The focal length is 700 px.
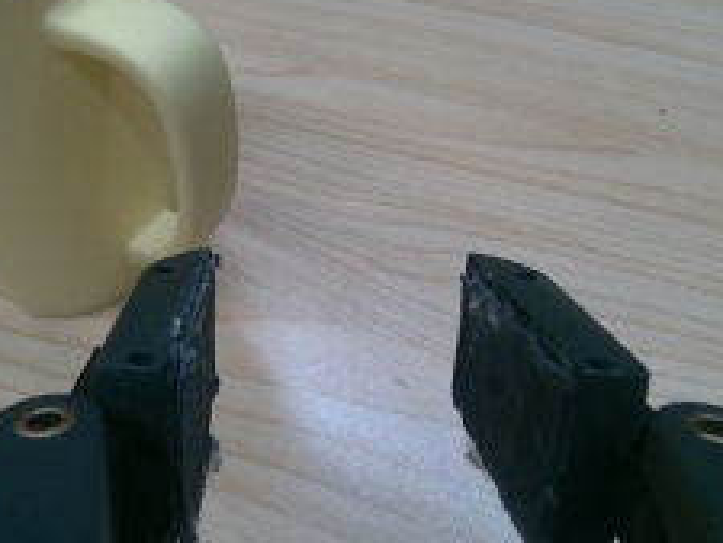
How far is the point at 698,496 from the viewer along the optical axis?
2.50 inches

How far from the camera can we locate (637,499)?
0.076m

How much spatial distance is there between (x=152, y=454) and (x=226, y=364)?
111mm

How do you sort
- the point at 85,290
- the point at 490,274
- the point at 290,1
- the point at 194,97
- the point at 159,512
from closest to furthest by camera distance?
1. the point at 159,512
2. the point at 490,274
3. the point at 194,97
4. the point at 85,290
5. the point at 290,1

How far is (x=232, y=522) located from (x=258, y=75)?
0.166m

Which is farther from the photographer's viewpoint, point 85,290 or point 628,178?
point 628,178

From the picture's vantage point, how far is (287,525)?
0.157m

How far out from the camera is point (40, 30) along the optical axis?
123 mm

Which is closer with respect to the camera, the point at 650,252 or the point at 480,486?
the point at 480,486

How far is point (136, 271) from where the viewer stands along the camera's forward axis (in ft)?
0.619

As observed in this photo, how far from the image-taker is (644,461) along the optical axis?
2.92 inches

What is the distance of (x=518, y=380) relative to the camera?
8.7cm

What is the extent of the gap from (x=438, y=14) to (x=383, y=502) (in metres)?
0.195

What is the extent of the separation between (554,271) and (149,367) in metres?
0.148

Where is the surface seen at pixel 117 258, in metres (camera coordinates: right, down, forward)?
(-0.065, -0.003, 0.180)

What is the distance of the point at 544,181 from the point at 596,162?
0.060ft

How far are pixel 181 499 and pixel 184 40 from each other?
84 millimetres

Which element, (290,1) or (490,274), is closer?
(490,274)

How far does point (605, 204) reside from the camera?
0.214 m

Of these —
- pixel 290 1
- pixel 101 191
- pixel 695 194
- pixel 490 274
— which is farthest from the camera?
pixel 290 1

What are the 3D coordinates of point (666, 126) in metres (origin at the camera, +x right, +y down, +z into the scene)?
(0.096, -0.046, 0.234)

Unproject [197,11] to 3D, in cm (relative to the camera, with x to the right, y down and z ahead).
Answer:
(-6.9, -10.9, 28.8)

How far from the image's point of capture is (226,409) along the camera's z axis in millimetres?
175
